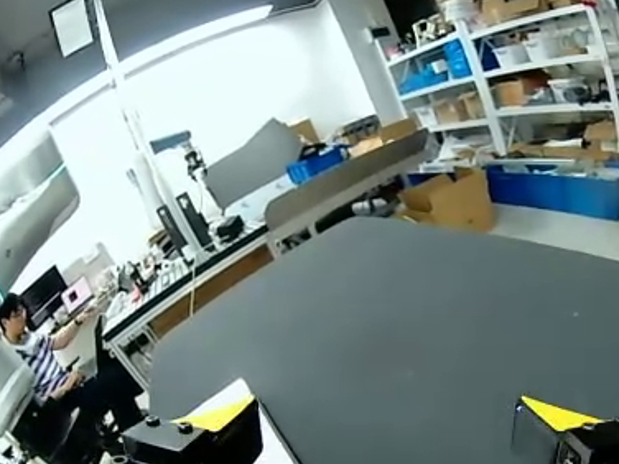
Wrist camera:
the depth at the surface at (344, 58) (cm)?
363.7 cm.

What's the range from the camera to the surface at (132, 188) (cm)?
310.2 cm.

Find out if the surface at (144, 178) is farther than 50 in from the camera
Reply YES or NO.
YES.

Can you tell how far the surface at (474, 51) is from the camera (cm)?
241.1 cm.

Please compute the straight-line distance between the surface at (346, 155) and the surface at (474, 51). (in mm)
1426 mm.

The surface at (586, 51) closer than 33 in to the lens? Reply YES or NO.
NO.

